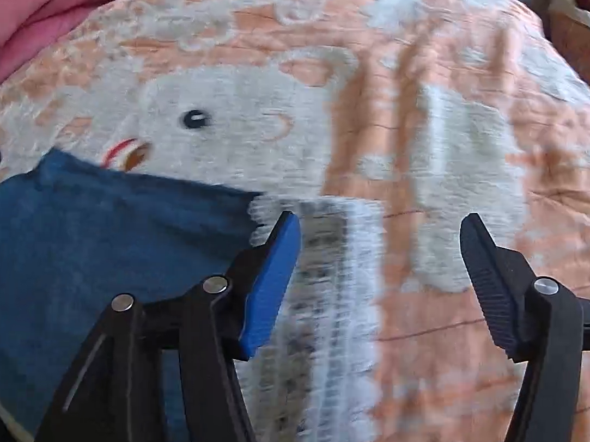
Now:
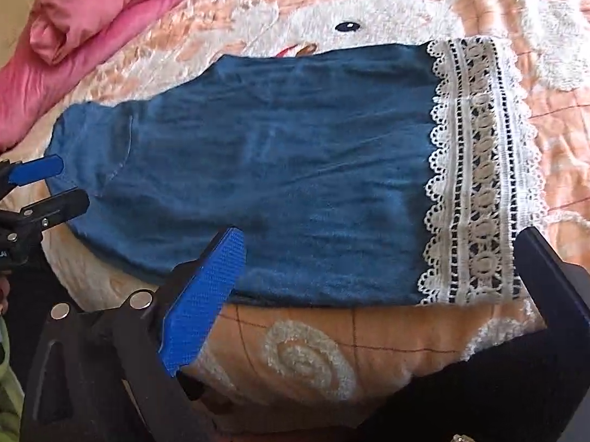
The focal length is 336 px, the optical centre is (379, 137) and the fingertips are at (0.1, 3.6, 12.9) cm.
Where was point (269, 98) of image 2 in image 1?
[74, 236]
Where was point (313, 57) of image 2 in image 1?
[128, 181]
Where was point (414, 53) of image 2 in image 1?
[236, 207]
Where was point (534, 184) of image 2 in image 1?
out of view
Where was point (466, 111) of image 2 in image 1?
[281, 338]
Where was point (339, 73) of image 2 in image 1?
[143, 220]
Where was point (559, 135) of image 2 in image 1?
[420, 377]
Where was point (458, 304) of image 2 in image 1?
out of view
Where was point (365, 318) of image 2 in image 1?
out of view
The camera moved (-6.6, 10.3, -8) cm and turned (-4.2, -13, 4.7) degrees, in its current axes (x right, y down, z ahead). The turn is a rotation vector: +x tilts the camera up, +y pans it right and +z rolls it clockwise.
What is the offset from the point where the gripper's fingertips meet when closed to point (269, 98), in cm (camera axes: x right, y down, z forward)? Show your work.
Same point in image 1: (74, 236)
Lens distortion: too large to triangulate
Estimated depth ≈ 27.5 cm
Right of the camera ≈ -9.4 cm
Down from the camera ≈ -3.3 cm
From the fingertips = (right, down, depth) − fingertips = (-9.4, -3.3, 27.5) − (0.1, 3.6, 12.9) = (-9.5, -6.9, 14.6) cm
Between the fingers? no
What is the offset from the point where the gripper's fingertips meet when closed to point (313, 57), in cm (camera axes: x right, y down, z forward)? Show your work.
Same point in image 1: (128, 181)
Lens distortion: too large to triangulate
Estimated depth ≈ 30.0 cm
Right of the camera ≈ -6.1 cm
Down from the camera ≈ -7.4 cm
From the fingertips = (right, down, depth) − fingertips = (-6.1, -7.4, 30.0) − (0.1, 3.6, 12.9) = (-6.2, -11.0, 17.1) cm
Between the fingers? no
